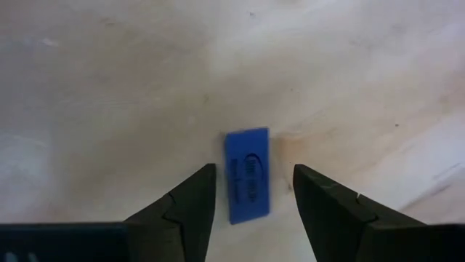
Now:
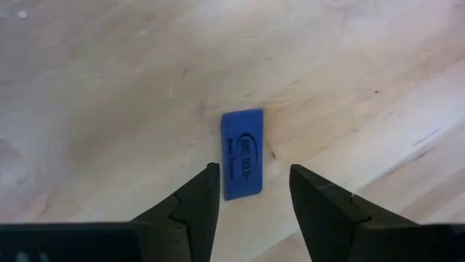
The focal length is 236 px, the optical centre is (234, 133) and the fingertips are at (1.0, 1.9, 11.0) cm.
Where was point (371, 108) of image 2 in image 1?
[391, 141]
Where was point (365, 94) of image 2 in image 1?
[386, 128]
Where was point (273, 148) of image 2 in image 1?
[289, 180]
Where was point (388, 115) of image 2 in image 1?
[408, 148]
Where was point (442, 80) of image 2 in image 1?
out of view
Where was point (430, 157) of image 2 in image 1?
[450, 192]
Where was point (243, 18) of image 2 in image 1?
[267, 50]
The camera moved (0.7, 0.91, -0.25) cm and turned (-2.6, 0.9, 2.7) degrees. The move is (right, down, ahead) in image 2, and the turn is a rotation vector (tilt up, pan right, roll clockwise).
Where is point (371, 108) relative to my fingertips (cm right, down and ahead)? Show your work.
Match in image 1: (391, 141)
Lens distortion: small
Corrected for the turn = (391, 141) rotated by (2.6, -0.9, -2.7) degrees = (386, 123)
Disparity in x = 386 - 371 = 15 px
Pixels from centre = 386 - 234 = 152 px
Depth = (focal length · move right - pixels from centre · move ahead) / disparity = (236 · 0.7 - 152 · (-0.25)) / 15 = (165.2 - (-38)) / 15 = 203.2 / 15 = 13.5 cm
Right of the camera = (x - centre x) · depth / focal length = (371 - 234) · 13.5 / 236 = 7.8 cm
Down from the camera = (y - centre y) · depth / focal length = (108 - 133) · 13.5 / 236 = -1.4 cm
Offset = (right, down, depth) - fingertips = (7.8, -1.4, 13.5) - (1.0, 1.9, 11.0) = (6.8, -3.3, 2.5) cm
Between the fingers? no
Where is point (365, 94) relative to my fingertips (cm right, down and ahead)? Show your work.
Match in image 1: (386, 128)
Lens distortion: small
Corrected for the turn = (386, 128) rotated by (2.6, -0.9, -2.7) degrees = (381, 110)
Disparity in x = 381 - 365 = 16 px
Pixels from centre = 381 - 234 = 147 px
Depth = (focal length · move right - pixels from centre · move ahead) / disparity = (236 · 0.7 - 147 · (-0.25)) / 16 = (165.2 - (-36.75)) / 16 = 201.95 / 16 = 12.6 cm
Right of the camera = (x - centre x) · depth / focal length = (365 - 234) · 12.6 / 236 = 7.0 cm
Down from the camera = (y - centre y) · depth / focal length = (94 - 133) · 12.6 / 236 = -2.1 cm
Offset = (right, down, depth) - fingertips = (7.0, -2.1, 12.6) - (1.0, 1.9, 11.0) = (6.0, -4.0, 1.6) cm
Between the fingers? no
